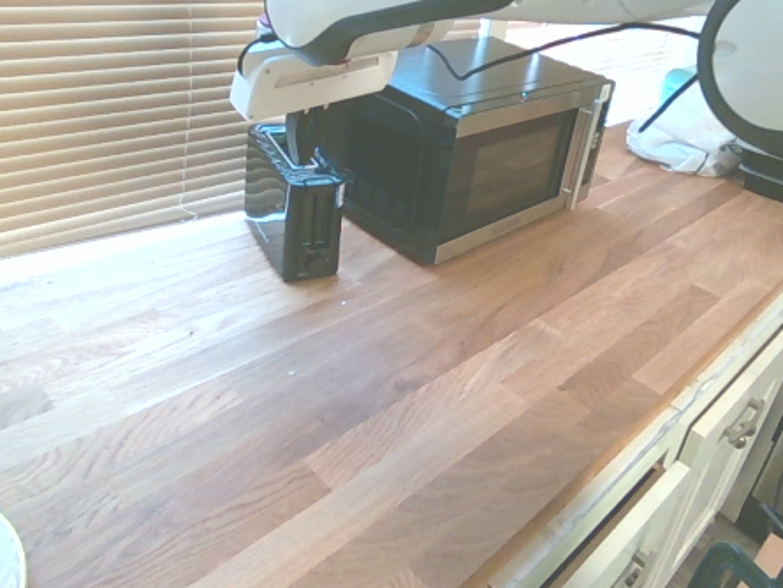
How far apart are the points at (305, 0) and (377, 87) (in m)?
0.289
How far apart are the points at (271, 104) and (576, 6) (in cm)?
38.0
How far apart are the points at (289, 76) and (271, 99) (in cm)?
3.0
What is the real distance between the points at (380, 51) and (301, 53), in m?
0.075
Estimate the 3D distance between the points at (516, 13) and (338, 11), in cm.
14.5
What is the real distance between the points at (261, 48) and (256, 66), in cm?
1.8
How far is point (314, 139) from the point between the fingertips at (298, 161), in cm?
4.2
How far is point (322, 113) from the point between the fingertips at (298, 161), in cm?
8.0
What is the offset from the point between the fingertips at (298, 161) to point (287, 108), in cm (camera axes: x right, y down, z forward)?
1.1, -5.1, -10.5
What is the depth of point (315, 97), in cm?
77.4
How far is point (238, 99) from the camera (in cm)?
71.8
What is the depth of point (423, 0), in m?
0.492
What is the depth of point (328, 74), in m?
0.767
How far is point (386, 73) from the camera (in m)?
0.831
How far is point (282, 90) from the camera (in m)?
0.731
